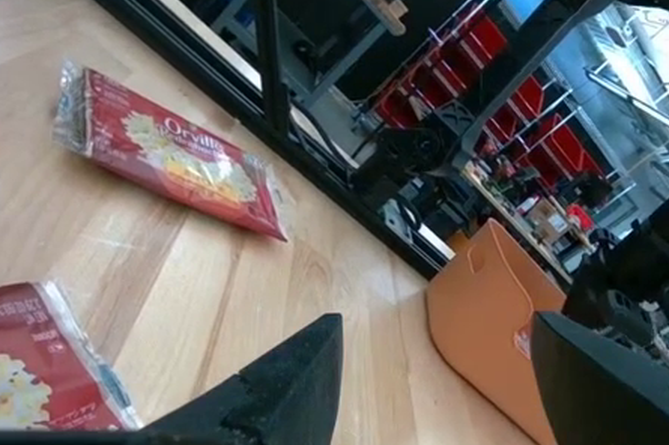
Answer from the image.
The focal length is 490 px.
**Question:** If the red popcorn bag seen at column 118, row 127 were pushed sideways toward the image's nearest edge, would it go left or right?
**Answer:** left

**Question:** Turned upside down by a half turn, would the image show the snack wrapper seen at column 6, row 372 in its right half?
**Answer:** yes

